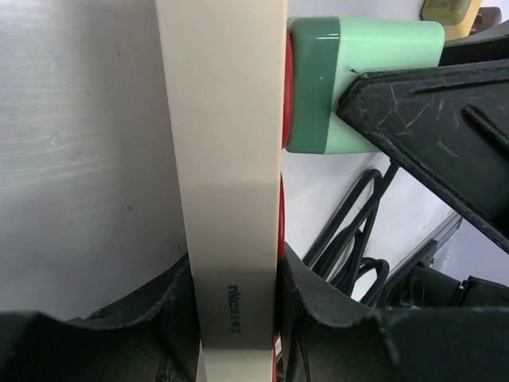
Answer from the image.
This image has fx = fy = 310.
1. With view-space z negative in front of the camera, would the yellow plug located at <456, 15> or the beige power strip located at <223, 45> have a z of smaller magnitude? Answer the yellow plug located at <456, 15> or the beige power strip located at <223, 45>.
the beige power strip
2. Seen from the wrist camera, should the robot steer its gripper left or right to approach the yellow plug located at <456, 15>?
right
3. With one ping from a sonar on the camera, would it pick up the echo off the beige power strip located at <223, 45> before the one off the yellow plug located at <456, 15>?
yes
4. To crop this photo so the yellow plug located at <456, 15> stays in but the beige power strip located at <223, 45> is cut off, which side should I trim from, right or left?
left
